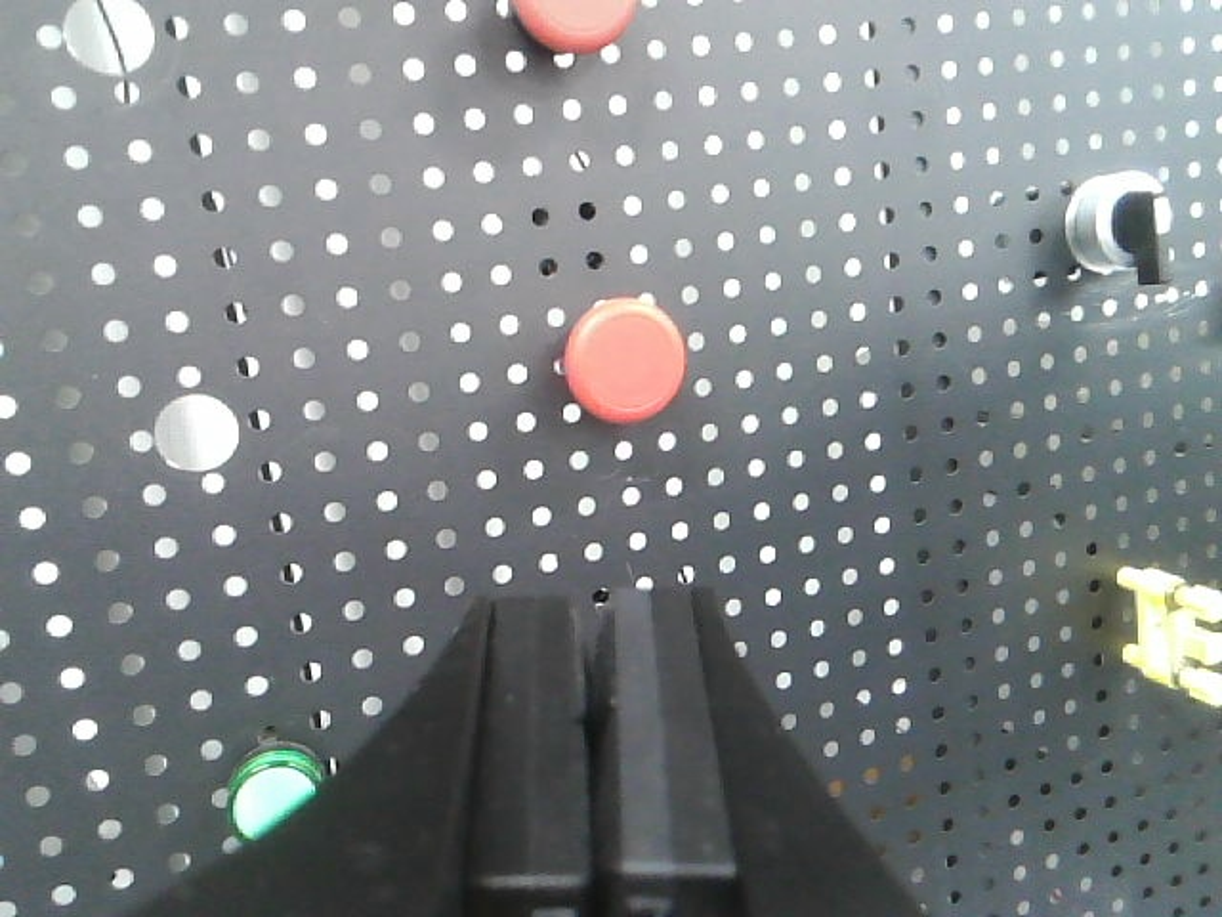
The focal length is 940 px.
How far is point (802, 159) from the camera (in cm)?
31.9
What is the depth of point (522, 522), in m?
0.302
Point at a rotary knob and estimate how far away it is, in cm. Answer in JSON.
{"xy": [1116, 220], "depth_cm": 34.2}
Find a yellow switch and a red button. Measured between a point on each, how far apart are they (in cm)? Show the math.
Yellow switch: at (1169, 623), depth ≈ 35.4 cm
Red button: at (627, 362), depth ≈ 28.7 cm
Difference across the image ≈ 22.6 cm
Depth difference = 35.4 - 28.7 = 6.7 cm
Distance = sqrt(difference across the image^2 + depth difference^2) = sqrt(22.6^2 + 6.7^2) = 23.6 cm
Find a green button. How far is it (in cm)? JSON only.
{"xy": [273, 791], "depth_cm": 27.6}
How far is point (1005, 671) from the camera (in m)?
0.378
